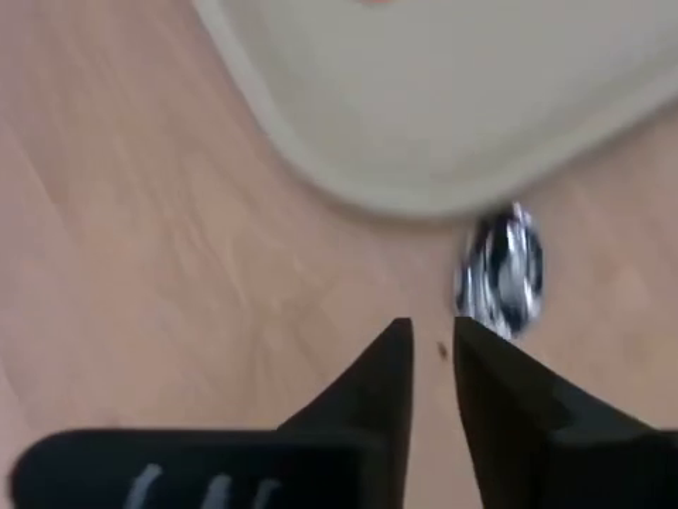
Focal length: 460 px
Prompt: I want to know how far pixel [462, 201] is from the camera. In centimetres, please.
Response: about 15 cm

Prompt: Need depth of pixel [331, 163] from the camera. In centimetres, please.
Response: about 16 cm

Prompt: depth of pixel [209, 61]
In centimetres, please.
Response: about 19 cm

Prompt: More than 30 cm between the camera and pixel [120, 366]? (yes/no)
Response: no

Prompt: depth from camera for pixel [367, 358]
In centimetres, please.
Response: about 8 cm

Prompt: Need the closer of pixel [122, 89] and pixel [608, 393] to the camera.
Response: pixel [608, 393]

Prompt: How far off is pixel [462, 201] from pixel [209, 61] in centimetres?
Response: about 12 cm

